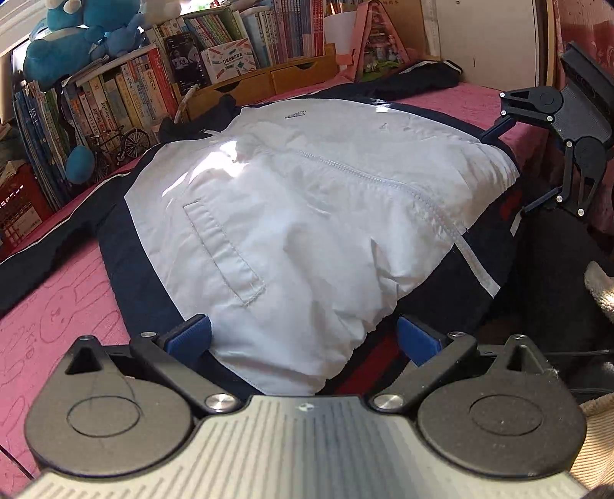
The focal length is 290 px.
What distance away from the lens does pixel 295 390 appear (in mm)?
125

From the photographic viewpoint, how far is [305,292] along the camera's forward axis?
15.0 cm

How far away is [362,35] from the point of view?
22.45 inches

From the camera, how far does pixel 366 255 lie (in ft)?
0.53

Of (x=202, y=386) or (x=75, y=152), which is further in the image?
(x=75, y=152)

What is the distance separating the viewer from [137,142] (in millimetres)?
531

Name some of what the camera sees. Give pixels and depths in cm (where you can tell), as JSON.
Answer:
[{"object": "wooden drawer box", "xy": [268, 80], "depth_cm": 64.9}, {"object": "white jacket", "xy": [307, 211], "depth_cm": 20.0}, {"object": "dark sleeve", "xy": [415, 77], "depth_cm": 55.8}, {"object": "small model bicycle", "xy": [122, 146], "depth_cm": 50.8}, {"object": "pink cover", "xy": [57, 307]}]

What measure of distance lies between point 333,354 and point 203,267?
0.10 meters

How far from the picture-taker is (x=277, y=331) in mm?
137

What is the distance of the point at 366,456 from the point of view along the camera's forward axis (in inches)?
1.70

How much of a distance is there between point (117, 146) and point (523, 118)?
28.35 inches

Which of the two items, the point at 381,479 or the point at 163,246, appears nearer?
the point at 381,479

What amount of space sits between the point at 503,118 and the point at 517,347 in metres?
0.30

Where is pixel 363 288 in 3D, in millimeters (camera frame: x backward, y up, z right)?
(-148, -20, 30)

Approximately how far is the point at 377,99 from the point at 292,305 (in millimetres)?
418

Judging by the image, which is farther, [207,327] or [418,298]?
[418,298]

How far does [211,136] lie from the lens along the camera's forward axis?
18.65 inches

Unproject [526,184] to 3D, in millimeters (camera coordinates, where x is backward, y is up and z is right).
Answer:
(-268, 79, 269)
